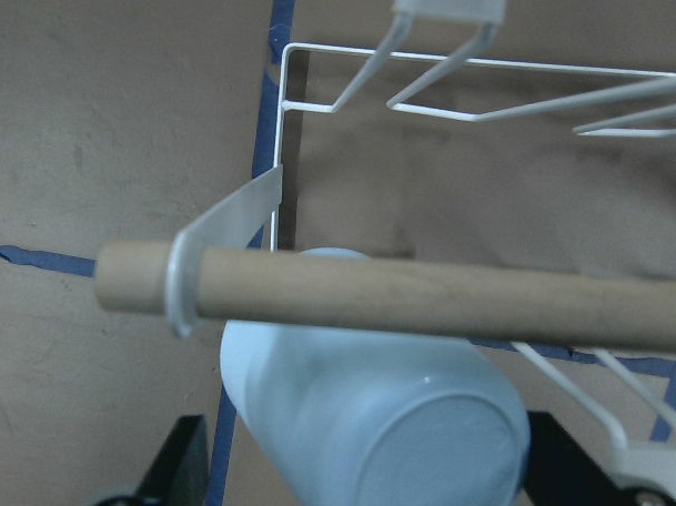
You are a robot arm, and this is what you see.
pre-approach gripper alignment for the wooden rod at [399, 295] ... Right 0.1cm / up 5.6cm
